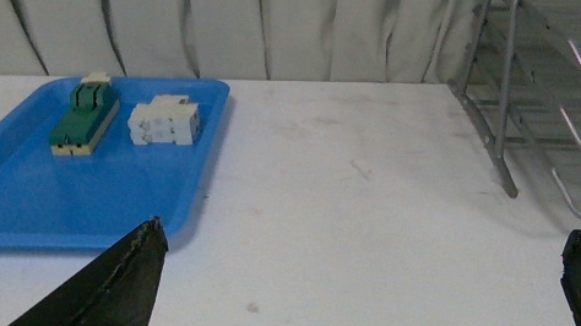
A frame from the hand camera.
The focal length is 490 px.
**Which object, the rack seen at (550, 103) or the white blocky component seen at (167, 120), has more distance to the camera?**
white blocky component

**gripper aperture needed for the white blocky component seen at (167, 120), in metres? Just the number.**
0.082

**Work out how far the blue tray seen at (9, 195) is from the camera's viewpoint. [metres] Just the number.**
0.517

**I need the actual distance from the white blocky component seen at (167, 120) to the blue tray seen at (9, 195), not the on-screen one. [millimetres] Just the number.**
182

